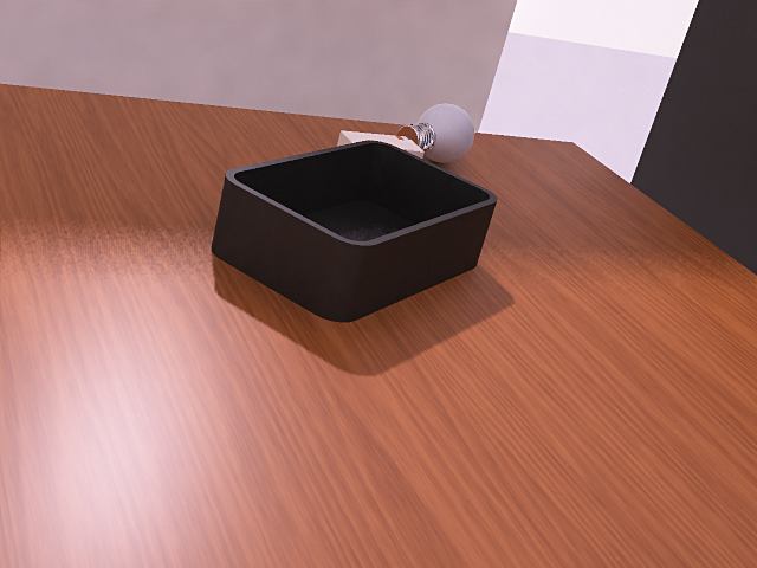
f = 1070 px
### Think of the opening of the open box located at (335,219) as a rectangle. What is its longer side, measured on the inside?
About 18.0 cm.

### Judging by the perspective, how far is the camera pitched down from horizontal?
About 25 degrees.

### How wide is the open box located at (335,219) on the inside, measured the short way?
About 11.2 cm.

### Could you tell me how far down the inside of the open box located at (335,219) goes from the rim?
About 5.0 cm.

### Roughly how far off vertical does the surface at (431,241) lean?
About 0 degrees.

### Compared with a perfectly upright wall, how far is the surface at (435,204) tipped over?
About 0 degrees.

